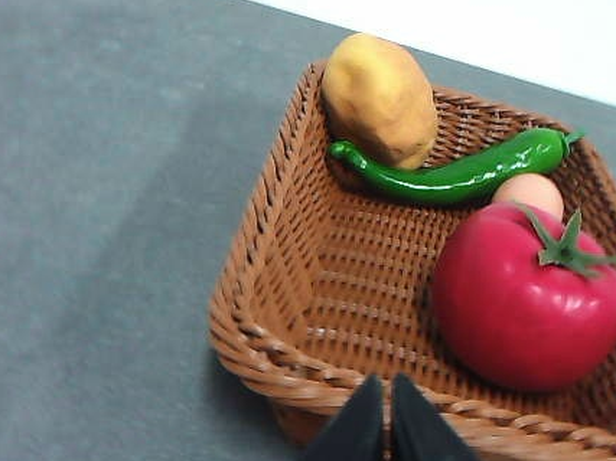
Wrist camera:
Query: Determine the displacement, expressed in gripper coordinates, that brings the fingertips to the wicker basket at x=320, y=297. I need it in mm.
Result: 33 mm to the left, 65 mm down and 176 mm forward
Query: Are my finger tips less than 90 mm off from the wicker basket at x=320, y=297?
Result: no
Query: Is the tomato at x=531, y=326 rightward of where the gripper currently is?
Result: yes
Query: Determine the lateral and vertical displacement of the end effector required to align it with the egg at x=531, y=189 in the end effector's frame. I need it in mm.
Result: 83 mm to the right and 37 mm down
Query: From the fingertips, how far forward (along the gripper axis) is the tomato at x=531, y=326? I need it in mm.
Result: 125 mm
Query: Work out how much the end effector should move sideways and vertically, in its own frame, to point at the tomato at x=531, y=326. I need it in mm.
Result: 56 mm to the right and 53 mm down
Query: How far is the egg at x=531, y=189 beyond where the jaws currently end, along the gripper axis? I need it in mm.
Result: 262 mm
